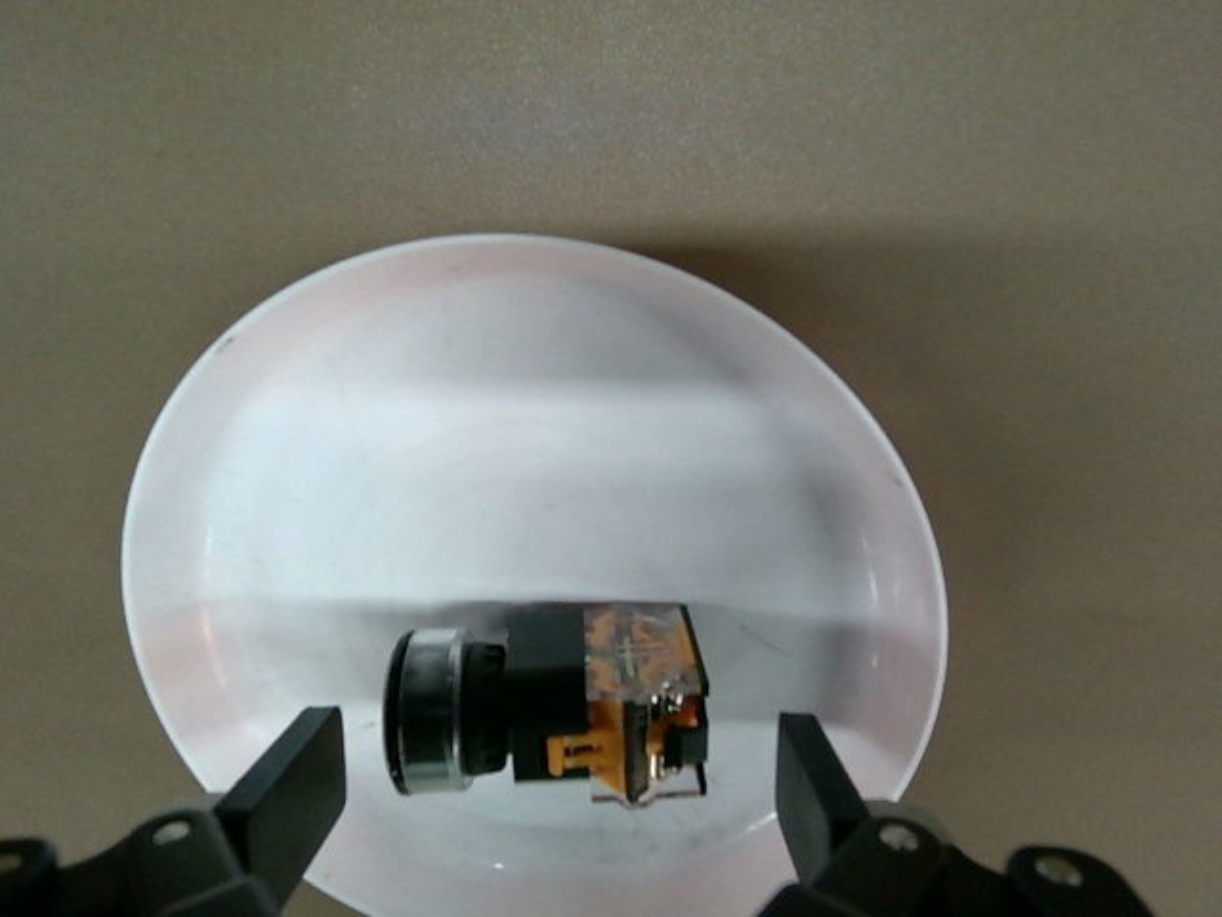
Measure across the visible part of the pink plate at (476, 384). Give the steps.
True span ~ 17.9 cm
Edges: (123, 575), (942, 575)
Span in pixels = 942 - 123 = 819 px
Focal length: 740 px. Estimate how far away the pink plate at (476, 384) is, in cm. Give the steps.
Distance = focal length * true span / span in pixels = 740 * 17.9 / 819 = 16.2 cm
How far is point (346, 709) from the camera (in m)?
0.196
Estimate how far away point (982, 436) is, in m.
0.160
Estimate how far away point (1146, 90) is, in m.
0.137
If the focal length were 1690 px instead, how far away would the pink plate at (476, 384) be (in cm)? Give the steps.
Distance = focal length * true span / span in pixels = 1690 * 17.9 / 819 = 36.9 cm
